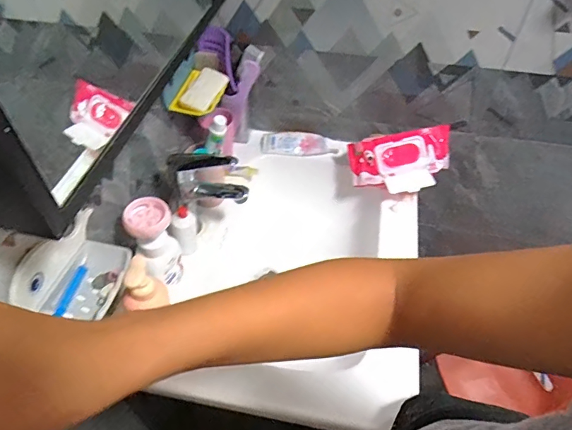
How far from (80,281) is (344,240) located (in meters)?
0.541

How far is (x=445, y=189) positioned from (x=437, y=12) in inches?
15.74

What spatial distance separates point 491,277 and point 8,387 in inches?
10.62

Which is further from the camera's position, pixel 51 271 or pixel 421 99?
pixel 421 99

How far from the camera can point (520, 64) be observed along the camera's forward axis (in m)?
0.746

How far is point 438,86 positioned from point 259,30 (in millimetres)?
354

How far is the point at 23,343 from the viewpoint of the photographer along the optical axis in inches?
7.85

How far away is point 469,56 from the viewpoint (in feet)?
2.485

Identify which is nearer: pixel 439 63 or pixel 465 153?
pixel 439 63

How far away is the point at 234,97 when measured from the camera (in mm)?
835

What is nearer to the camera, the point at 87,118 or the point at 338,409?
the point at 338,409

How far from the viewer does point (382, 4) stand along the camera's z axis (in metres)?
0.725

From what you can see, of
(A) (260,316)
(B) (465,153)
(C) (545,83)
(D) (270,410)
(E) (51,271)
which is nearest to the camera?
(A) (260,316)

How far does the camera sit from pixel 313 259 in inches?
35.78

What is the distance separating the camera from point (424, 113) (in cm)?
85.8

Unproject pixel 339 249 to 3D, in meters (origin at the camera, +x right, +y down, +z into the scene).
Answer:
(0.114, 0.073, 0.918)

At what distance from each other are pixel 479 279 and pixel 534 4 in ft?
1.996

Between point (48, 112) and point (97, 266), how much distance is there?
0.666 metres

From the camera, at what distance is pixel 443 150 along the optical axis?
0.818m

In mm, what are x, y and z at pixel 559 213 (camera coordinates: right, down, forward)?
(619, -2, 969)

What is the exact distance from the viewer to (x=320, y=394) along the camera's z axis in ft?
1.945

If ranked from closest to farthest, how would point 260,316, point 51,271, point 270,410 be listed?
point 260,316
point 51,271
point 270,410

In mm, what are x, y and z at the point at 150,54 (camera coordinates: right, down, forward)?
(-280, -332, 886)
